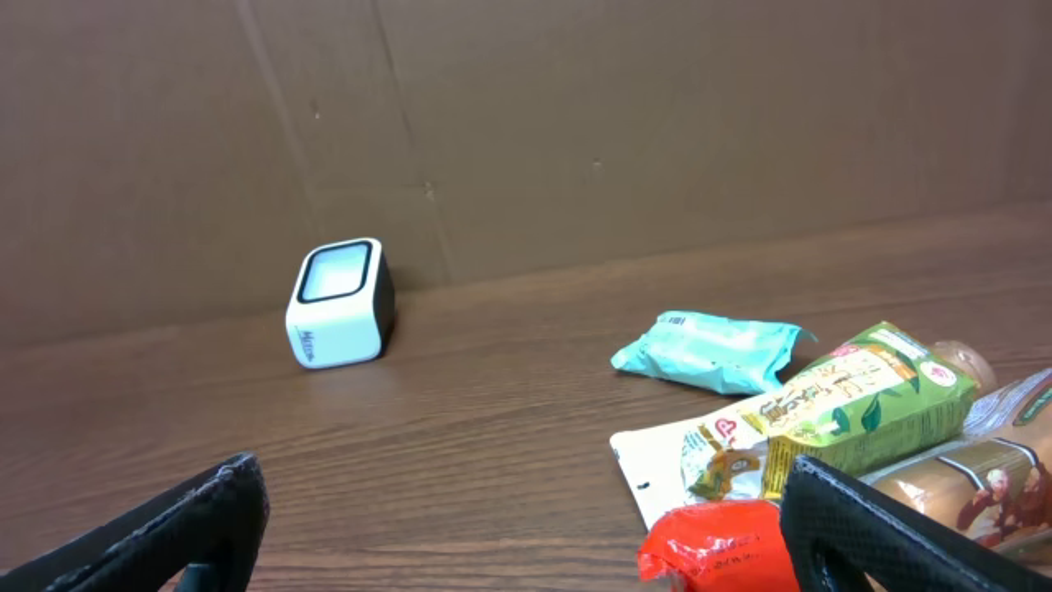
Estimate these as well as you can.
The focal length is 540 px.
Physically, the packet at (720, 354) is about 0.112 meters in length.
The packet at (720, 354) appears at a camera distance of 0.388 meters.
